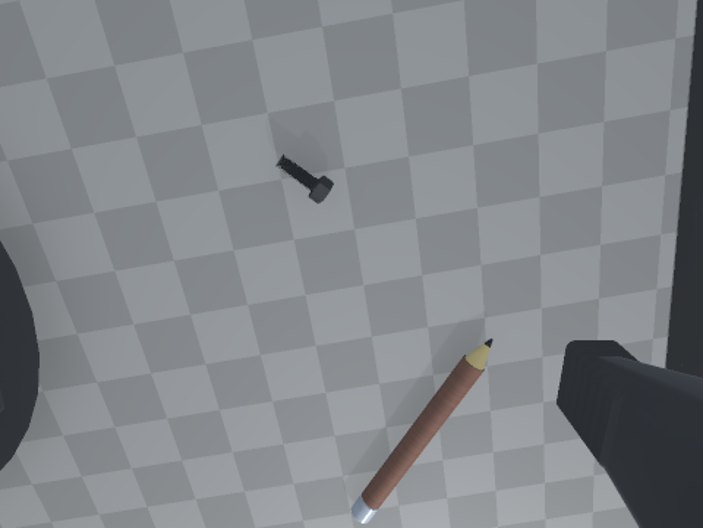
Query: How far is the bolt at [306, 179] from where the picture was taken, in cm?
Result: 18.9 cm or so.
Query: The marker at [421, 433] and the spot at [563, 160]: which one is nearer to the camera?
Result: Looks like the spot at [563, 160].
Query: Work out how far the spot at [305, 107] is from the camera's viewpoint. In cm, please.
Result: Close to 18.6 cm.
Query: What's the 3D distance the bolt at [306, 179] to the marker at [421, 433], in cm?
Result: Best guess: 13.1 cm.
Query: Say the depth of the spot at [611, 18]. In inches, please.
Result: That's 7.2 in.
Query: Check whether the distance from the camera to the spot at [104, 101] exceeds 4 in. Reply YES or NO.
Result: YES.
